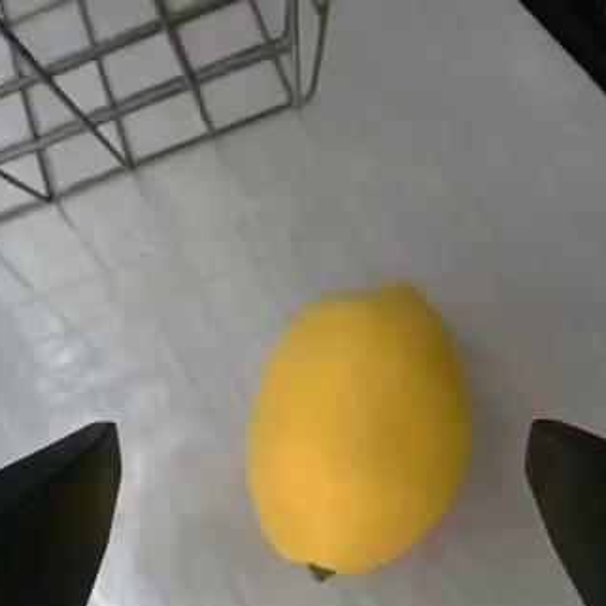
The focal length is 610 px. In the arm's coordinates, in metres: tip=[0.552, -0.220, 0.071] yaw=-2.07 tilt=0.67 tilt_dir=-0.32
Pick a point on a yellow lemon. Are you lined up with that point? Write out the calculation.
Yellow lemon: at (359, 427)
Where the gripper would land if lowered straight down: (325, 457)
Error right in the picture ≈ 0.007 m
Error up in the picture ≈ 0.005 m
Picture right, in the arm's axes = (cos(yaw), sin(yaw)) = (cos(-2.07), sin(-2.07)) = (-0.479, -0.878)
Picture up, in the arm's axes = (-sin(yaw), cos(yaw)) = (0.878, -0.479)
Move = error right × picture right + error up × picture up = 0.007 × (-0.479, -0.878) + 0.005 × (0.878, -0.479) = (0.001, -0.009) m
New position = tip + move = (0.552, -0.220) + (0.001, -0.009) = (0.553, -0.229) m
Length of the move = √(0.001² + (-0.009)²) = 0.009 m
Lined up (within 0.02 m)? 0.009 < 0.02, so yes
